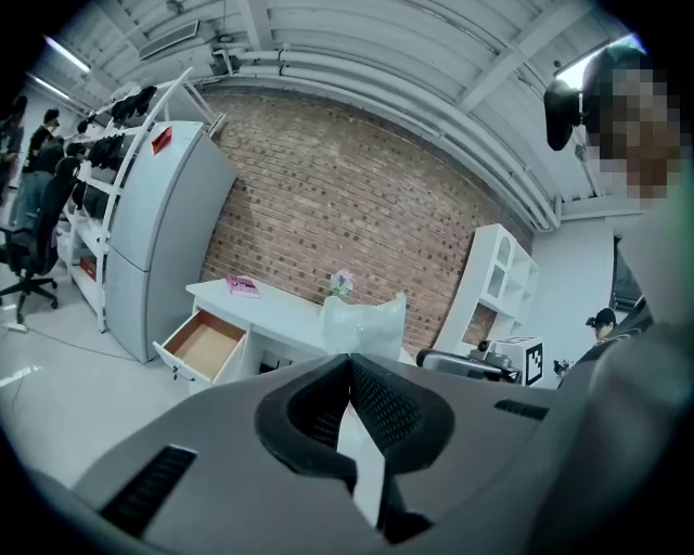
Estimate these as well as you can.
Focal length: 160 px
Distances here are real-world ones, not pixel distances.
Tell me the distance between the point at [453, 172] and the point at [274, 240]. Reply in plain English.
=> Looks like 1.91 m.
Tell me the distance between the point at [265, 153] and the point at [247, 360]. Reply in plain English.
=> Looks like 1.65 m.
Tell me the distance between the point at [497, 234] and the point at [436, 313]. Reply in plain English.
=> Looks like 0.94 m.
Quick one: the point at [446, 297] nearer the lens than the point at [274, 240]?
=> no
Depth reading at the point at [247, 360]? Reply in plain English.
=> The point at [247, 360] sits about 0.82 m away.
